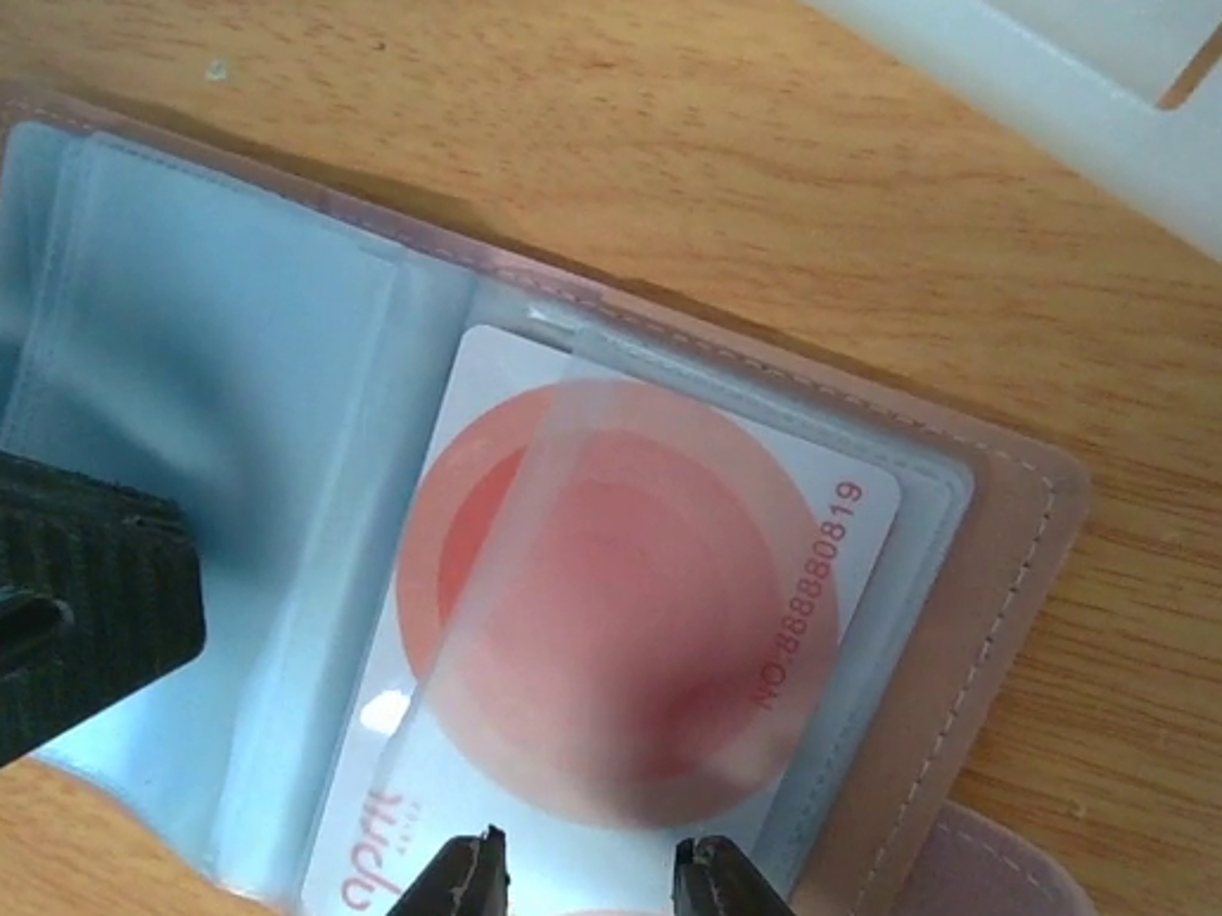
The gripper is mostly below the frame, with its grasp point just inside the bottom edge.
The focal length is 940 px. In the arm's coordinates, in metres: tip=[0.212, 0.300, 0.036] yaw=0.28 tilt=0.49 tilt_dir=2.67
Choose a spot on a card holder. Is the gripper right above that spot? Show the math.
Card holder: pixel (414, 430)
Spot straight below the gripper: (649, 816)
Error right in the picture ≈ -0.031 m
Error up in the picture ≈ 0.046 m
Picture right, in the arm's axes = (cos(yaw), sin(yaw)) = (cos(0.28), sin(0.28)) = (0.961, 0.276)
Picture up, in the arm's axes = (-sin(yaw), cos(yaw)) = (-0.276, 0.961)
Move = error right * picture right + error up * picture up = -0.031 * (0.961, 0.276) + 0.046 * (-0.276, 0.961) = (-0.042, 0.036) m
New position = tip + move = (0.212, 0.300) + (-0.042, 0.036) = (0.170, 0.336) m
Length of the move = sqrt((-0.042)^2 + 0.036^2) = 0.055 m
Lined up (within 0.02 m)? 0.055 >= 0.02, so no
